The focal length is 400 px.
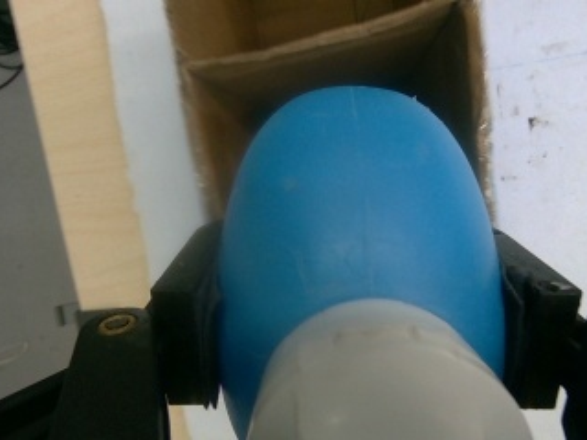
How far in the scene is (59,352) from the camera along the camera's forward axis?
3.507 feet

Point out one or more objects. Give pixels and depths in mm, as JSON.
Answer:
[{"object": "blue plastic bottle", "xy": [358, 228], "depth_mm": 73}]

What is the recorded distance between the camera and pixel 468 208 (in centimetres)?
8.0

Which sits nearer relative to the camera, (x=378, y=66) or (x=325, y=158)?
(x=325, y=158)

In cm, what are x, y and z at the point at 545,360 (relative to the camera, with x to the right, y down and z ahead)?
(4.9, 2.7, 7.5)

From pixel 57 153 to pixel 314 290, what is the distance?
0.342 m

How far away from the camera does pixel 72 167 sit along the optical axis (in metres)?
0.337

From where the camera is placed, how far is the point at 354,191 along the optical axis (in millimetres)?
76

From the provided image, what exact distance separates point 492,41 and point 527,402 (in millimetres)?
264

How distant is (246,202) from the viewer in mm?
83

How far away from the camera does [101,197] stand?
33.7cm

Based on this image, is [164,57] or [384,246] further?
[164,57]

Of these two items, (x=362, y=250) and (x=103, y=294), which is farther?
(x=103, y=294)

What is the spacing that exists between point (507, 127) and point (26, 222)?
1124 mm

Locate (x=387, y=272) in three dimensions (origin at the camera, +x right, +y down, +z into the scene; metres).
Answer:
(0.017, 0.009, 0.071)

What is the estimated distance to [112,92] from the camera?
322mm

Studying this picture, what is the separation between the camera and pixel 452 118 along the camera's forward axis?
0.453 feet

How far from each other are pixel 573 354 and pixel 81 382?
3.33 inches
